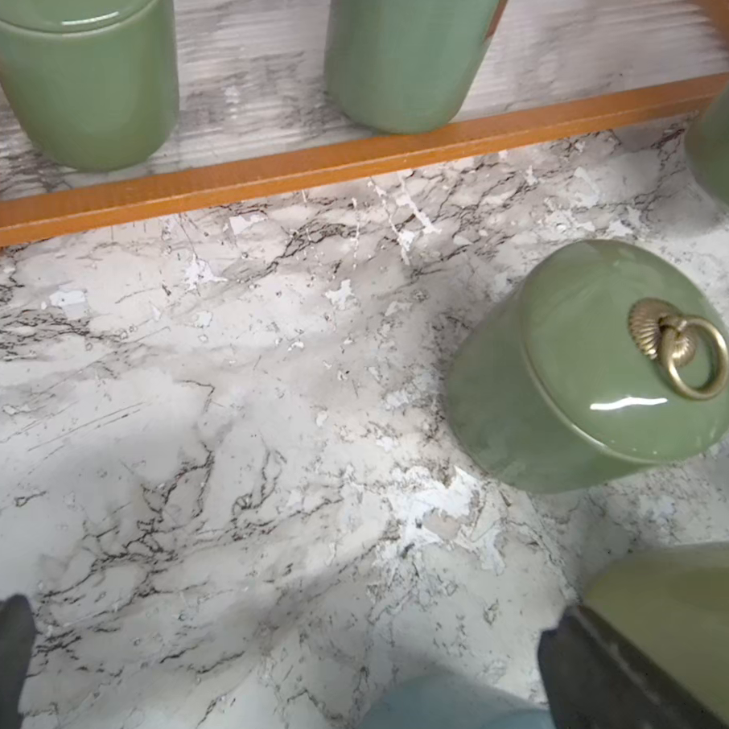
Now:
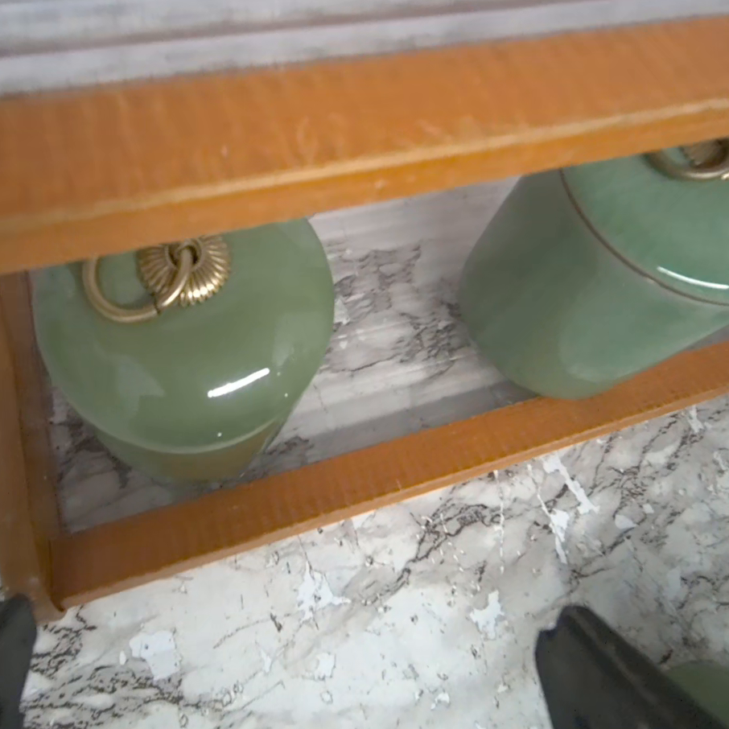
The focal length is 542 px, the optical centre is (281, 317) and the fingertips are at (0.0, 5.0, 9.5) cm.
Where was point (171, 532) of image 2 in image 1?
[77, 199]
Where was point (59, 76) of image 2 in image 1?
out of view
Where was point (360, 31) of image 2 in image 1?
out of view
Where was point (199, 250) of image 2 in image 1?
out of view
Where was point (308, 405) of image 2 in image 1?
[198, 146]
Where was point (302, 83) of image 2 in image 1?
out of view
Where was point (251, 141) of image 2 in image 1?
out of view
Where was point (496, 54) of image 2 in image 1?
out of view
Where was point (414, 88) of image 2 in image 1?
out of view
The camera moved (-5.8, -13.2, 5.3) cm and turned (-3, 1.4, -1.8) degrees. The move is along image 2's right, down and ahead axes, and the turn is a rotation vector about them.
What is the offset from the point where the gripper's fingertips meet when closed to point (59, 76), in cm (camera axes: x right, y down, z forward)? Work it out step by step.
In image 1: out of view, so can't triangulate
Depth ≈ 7.7 cm
Right of the camera ≈ -3.2 cm
Down from the camera ≈ -3.2 cm
From the fingertips = (right, down, depth) − fingertips = (-3.2, -3.2, 7.7) − (0.0, 5.0, 9.5) = (-3.2, -8.2, -1.8) cm
Is that point where the fingertips would close? no
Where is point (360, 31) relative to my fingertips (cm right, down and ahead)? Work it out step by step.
In image 1: out of view, so can't triangulate
Depth ≈ 9.0 cm
Right of the camera ≈ 1.3 cm
Down from the camera ≈ -4.5 cm
From the fingertips = (right, down, depth) − fingertips = (1.3, -4.5, 9.0) − (0.0, 5.0, 9.5) = (1.3, -9.5, -0.5) cm
Is that point where the fingertips would close? no
